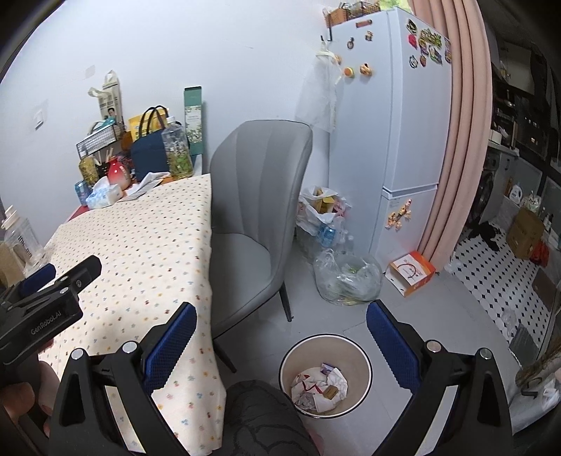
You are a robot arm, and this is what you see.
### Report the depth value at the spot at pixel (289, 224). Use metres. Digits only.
0.600

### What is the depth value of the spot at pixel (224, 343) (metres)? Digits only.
0.961

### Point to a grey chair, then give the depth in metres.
(252, 217), 0.843 m

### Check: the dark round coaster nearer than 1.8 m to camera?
not in the image

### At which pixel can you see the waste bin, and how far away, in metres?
(362, 355), 0.496 m

